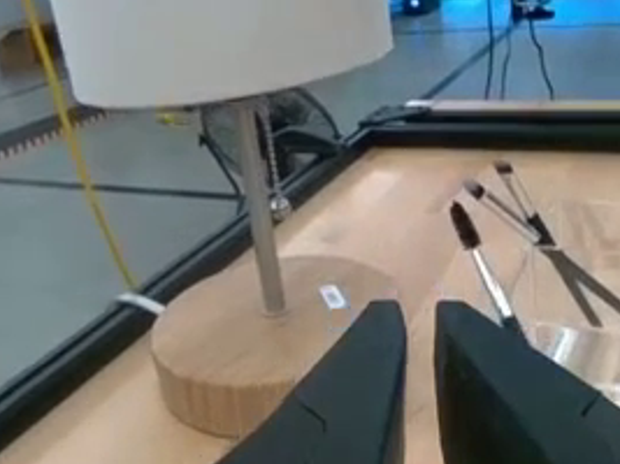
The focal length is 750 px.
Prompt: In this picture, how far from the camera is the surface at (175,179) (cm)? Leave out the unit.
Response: 356

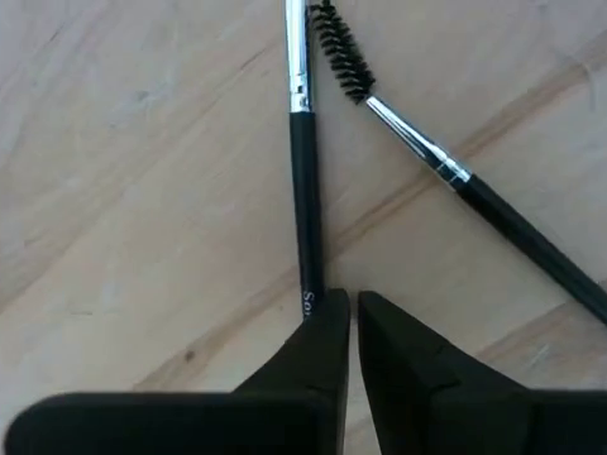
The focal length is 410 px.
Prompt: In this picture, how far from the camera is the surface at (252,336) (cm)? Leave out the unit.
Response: 12

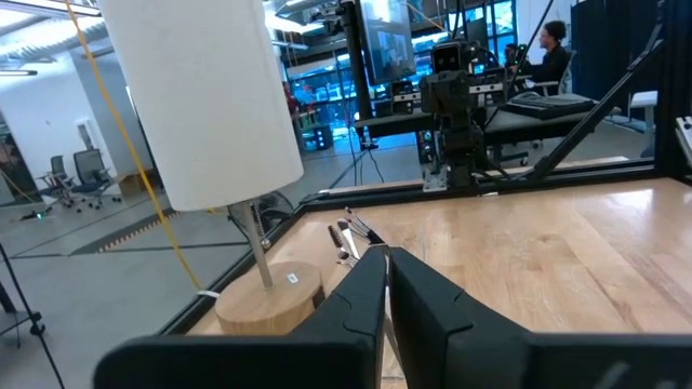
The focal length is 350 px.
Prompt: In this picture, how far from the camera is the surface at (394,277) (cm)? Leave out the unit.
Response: 9

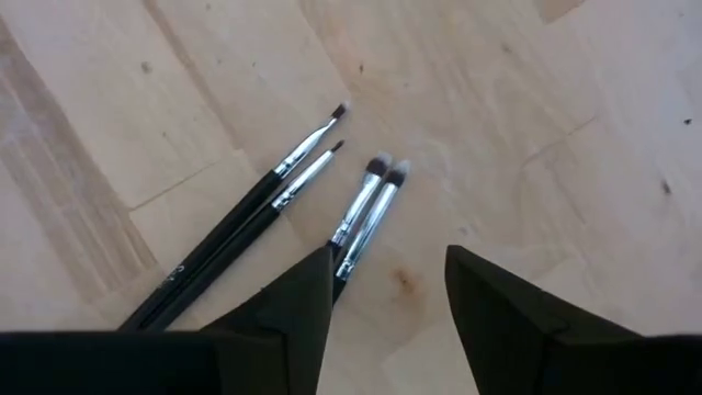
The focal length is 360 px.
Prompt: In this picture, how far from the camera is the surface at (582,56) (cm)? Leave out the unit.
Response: 16

